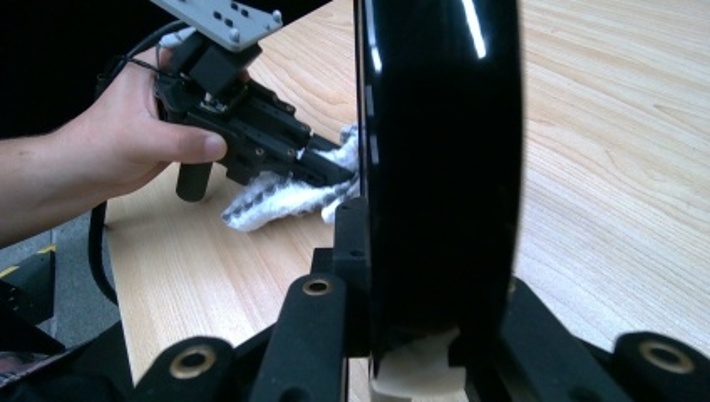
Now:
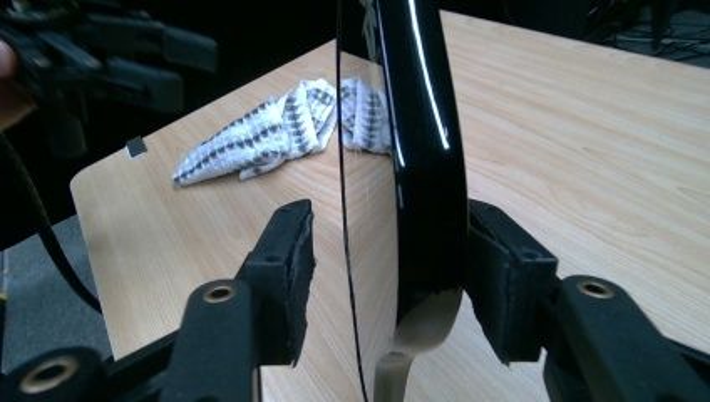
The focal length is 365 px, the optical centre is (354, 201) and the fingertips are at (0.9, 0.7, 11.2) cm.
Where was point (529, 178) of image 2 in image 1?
[583, 141]
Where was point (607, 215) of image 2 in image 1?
[681, 187]
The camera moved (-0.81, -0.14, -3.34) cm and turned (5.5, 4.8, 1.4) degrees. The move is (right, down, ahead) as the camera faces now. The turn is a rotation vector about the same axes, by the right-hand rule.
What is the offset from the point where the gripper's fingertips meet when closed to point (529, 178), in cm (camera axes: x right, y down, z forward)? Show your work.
Same point in image 1: (583, 141)
Lens distortion: small
Corrected for the turn = (583, 141) rotated by (-5.5, -4.8, -1.4) degrees = (539, 174)
Disparity in x = 539 - 529 = 10 px
Pixels from centre = 539 - 354 = 185 px
Depth = (focal length × move right - pixels from centre × move ahead) / disparity = (365 × (-0.81) - 185 × (-3.34)) / 10 = (-295.65 - (-617.9)) / 10 = 322.25 / 10 = 32.2 cm
Right of the camera ≈ 15.6 cm
Down from the camera ≈ -2.0 cm
From the fingertips = (right, down, depth) - fingertips = (15.6, -2.0, 32.2) - (0.9, 0.7, 11.2) = (14.7, -2.7, 21.0) cm
Between the fingers? no
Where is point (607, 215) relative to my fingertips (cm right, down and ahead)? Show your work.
Same point in image 1: (681, 187)
Lens distortion: small
Corrected for the turn = (681, 187) rotated by (-5.5, -4.8, -1.4) degrees = (630, 215)
Disparity in x = 630 - 607 = 23 px
Pixels from centre = 630 - 354 = 276 px
Depth = (focal length × move right - pixels from centre × move ahead) / disparity = (365 × (-0.81) - 276 × (-3.34)) / 23 = (-295.65 - (-921.84)) / 23 = 626.19 / 23 = 27.2 cm
Right of the camera ≈ 19.0 cm
Down from the camera ≈ 1.1 cm
From the fingertips = (right, down, depth) - fingertips = (19.0, 1.1, 27.2) - (0.9, 0.7, 11.2) = (18.1, 0.4, 16.0) cm
Between the fingers? no
